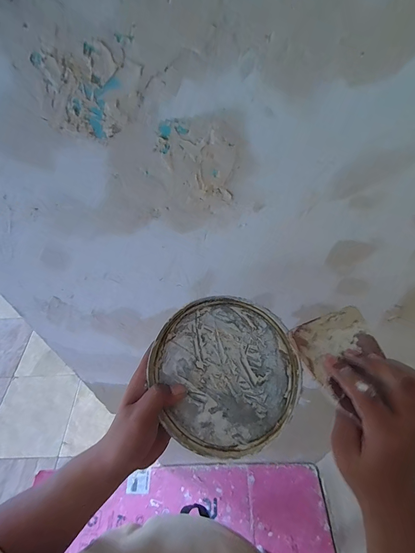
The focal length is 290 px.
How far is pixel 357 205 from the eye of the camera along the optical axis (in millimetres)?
284

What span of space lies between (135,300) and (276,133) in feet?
0.877

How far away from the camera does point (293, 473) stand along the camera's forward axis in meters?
1.224

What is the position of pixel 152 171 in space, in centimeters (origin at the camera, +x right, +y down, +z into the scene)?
(-4.9, -9.2, 25.4)

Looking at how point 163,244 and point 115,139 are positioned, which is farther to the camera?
point 163,244

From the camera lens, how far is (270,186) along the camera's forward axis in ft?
0.877

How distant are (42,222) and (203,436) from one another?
0.886 feet

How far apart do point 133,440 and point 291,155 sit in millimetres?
297

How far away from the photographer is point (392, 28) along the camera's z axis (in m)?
0.183

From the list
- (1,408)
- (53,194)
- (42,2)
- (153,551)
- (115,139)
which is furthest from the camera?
(1,408)

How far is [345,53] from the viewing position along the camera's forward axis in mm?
192

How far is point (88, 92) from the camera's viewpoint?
20.7 centimetres

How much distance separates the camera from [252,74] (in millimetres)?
200

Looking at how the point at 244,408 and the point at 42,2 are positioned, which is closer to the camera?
the point at 42,2

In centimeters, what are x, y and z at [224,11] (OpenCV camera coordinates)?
(1.0, -16.3, 17.6)

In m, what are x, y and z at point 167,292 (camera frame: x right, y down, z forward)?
(-0.053, 0.021, 0.377)

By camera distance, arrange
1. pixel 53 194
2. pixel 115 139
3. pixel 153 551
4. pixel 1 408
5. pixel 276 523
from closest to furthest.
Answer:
pixel 115 139, pixel 53 194, pixel 153 551, pixel 276 523, pixel 1 408

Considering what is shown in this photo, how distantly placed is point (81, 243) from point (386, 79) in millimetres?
305

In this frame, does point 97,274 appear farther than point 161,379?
Yes

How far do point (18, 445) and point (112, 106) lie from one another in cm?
170.6

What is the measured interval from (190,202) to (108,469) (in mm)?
278

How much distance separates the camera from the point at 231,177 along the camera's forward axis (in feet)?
0.850

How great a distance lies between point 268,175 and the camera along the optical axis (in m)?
0.259
